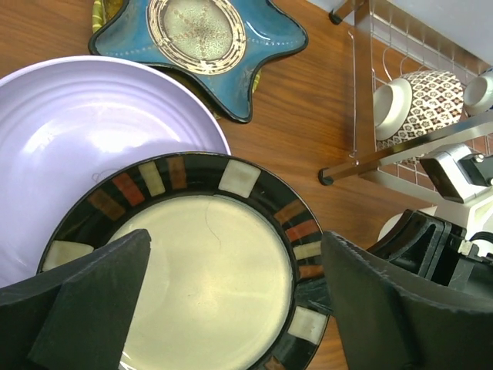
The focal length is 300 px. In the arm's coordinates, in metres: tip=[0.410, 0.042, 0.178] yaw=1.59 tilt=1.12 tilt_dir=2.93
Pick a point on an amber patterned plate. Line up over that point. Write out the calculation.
Amber patterned plate: at (208, 270)
Spot straight below the gripper: (183, 244)
Gap right in the picture ≈ 0.022 m
Gap up in the picture ≈ -0.019 m
Picture right, in the arm's axes = (cos(yaw), sin(yaw)) = (cos(1.59), sin(1.59)) = (-0.019, 1.000)
Picture up, in the arm's axes = (-sin(yaw), cos(yaw)) = (-1.000, -0.019)
Move = gap right · picture right + gap up · picture up = 0.022 · (-0.019, 1.000) + (-0.019) · (-1.000, -0.019) = (0.019, 0.022) m
Goal = tip + move = (0.410, 0.042) + (0.019, 0.022) = (0.429, 0.064) m
Length of the move = √(0.019² + 0.022²) = 0.029 m
Lined up to begin with (within 0.02 m)? 0.029 ≥ 0.02, so no
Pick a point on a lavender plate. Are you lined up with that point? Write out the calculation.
Lavender plate: at (85, 131)
Spot straight below the gripper: (183, 244)
Gap right in the picture ≈ -0.081 m
Gap up in the picture ≈ 0.094 m
Picture right, in the arm's axes = (cos(yaw), sin(yaw)) = (cos(1.59), sin(1.59)) = (-0.019, 1.000)
Picture up, in the arm's axes = (-sin(yaw), cos(yaw)) = (-1.000, -0.019)
Move = gap right · picture right + gap up · picture up = -0.081 · (-0.019, 1.000) + 0.094 · (-1.000, -0.019) = (-0.092, -0.083) m
Goal = tip + move = (0.410, 0.042) + (-0.092, -0.083) = (0.318, -0.041) m
Length of the move = √((-0.092)² + (-0.083)²) = 0.124 m
Lined up (within 0.02 m)? 0.124 ≥ 0.02, so no
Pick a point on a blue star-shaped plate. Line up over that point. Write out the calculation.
Blue star-shaped plate: at (196, 38)
Spot straight below the gripper: (183, 244)
Gap right in the picture ≈ 0.007 m
Gap up in the picture ≈ 0.207 m
Picture right, in the arm's axes = (cos(yaw), sin(yaw)) = (cos(1.59), sin(1.59)) = (-0.019, 1.000)
Picture up, in the arm's axes = (-sin(yaw), cos(yaw)) = (-1.000, -0.019)
Move = gap right · picture right + gap up · picture up = 0.007 · (-0.019, 1.000) + 0.207 · (-1.000, -0.019) = (-0.207, 0.003) m
Goal = tip + move = (0.410, 0.042) + (-0.207, 0.003) = (0.203, 0.045) m
Length of the move = √((-0.207)² + 0.003²) = 0.207 m
Lined up to begin with (within 0.02 m)? 0.207 ≥ 0.02, so no
